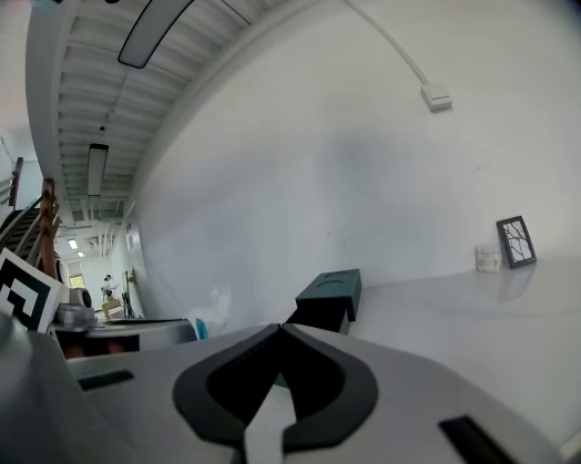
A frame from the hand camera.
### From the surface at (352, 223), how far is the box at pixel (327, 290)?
About 0.26 m apart.

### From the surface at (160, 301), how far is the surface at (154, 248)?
About 0.66 m apart.

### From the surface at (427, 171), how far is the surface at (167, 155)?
About 1.81 m apart.

